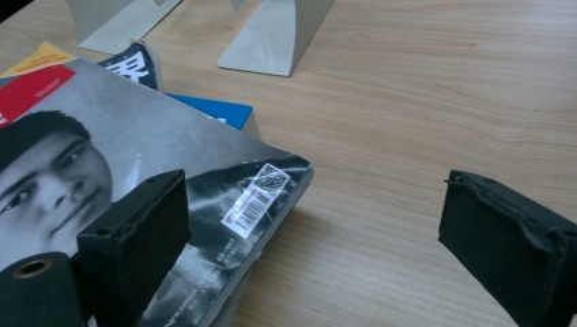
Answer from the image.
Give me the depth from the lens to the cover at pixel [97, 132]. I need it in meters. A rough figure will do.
Estimated at 0.19 meters.

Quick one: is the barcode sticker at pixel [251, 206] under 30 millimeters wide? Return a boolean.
True

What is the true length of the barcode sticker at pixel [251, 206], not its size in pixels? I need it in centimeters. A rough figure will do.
It's 4 centimeters long.

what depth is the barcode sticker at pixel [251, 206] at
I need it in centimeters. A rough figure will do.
It's 14 centimeters away.

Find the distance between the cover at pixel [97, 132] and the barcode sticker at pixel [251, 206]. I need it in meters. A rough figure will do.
Approximately 0.12 meters.

